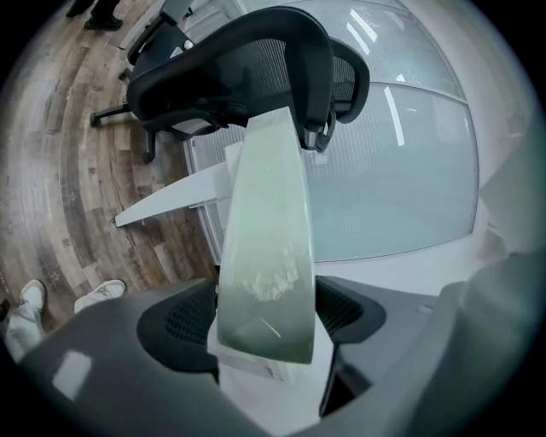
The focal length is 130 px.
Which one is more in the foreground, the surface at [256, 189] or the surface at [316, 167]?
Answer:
I'd say the surface at [256, 189].
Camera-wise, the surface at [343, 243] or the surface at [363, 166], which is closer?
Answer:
I'd say the surface at [363, 166].
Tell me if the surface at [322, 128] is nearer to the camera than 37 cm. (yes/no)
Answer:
Yes.
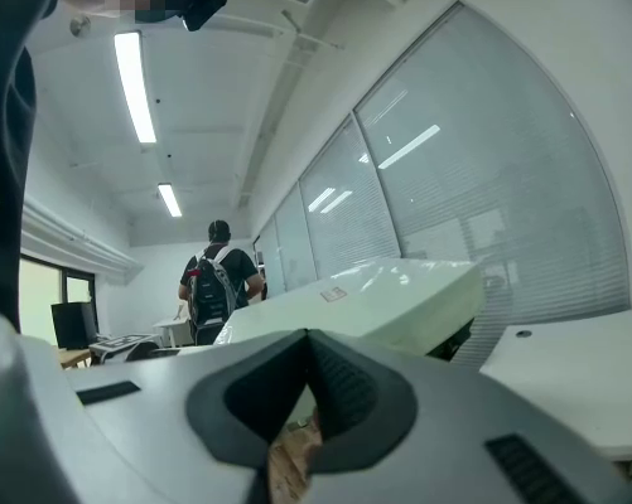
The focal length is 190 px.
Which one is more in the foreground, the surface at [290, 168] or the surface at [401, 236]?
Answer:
I'd say the surface at [401, 236].
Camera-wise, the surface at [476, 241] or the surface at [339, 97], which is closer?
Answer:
I'd say the surface at [476, 241].
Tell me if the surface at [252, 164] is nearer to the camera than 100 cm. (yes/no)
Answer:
No.
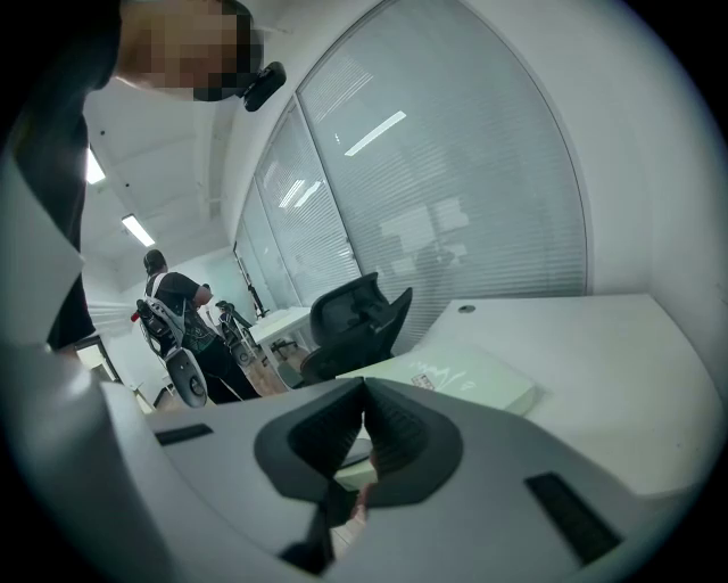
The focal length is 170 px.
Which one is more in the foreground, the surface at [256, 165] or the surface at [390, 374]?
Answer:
I'd say the surface at [390, 374].
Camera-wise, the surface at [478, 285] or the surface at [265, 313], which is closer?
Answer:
I'd say the surface at [478, 285].
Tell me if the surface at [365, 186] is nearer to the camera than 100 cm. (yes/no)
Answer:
Yes.
